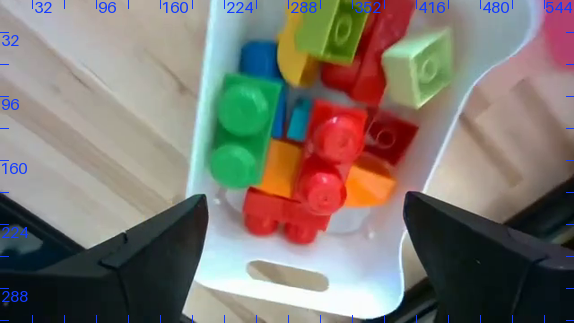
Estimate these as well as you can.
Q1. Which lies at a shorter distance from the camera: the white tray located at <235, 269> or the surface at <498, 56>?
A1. The surface at <498, 56>

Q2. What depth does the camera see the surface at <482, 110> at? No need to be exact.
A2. Approximately 9 in

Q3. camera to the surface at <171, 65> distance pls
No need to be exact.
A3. Approximately 8 in

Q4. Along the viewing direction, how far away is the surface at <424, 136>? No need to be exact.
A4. Approximately 7 in

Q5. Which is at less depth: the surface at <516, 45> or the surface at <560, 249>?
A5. The surface at <560, 249>

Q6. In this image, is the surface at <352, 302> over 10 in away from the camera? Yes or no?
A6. No

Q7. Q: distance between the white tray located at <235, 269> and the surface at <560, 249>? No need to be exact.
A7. Approximately 6 in

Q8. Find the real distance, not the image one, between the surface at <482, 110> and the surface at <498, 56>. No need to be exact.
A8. Approximately 3 in

